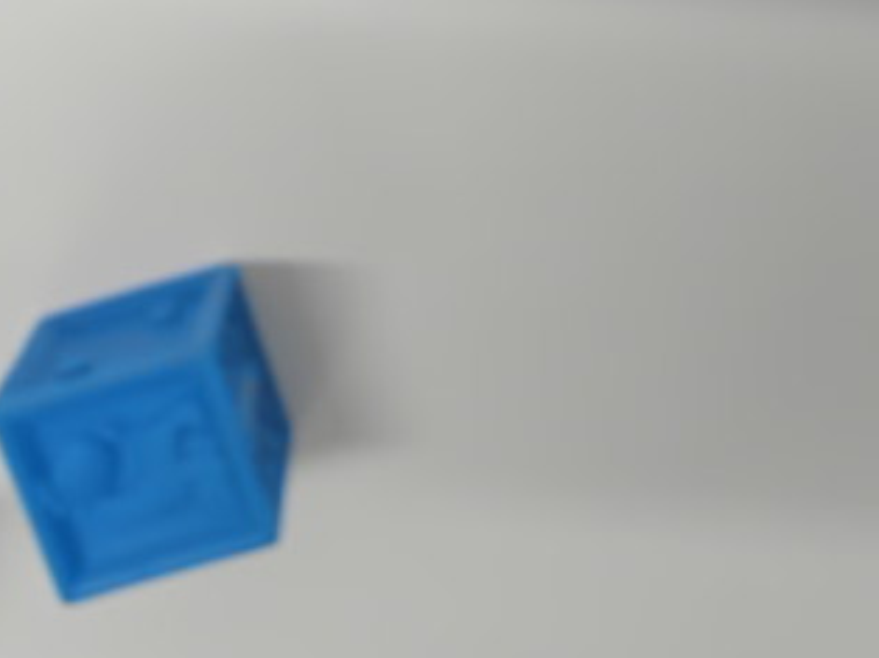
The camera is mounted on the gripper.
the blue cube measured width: 7.0 centimeters
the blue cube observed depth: 32.2 centimeters
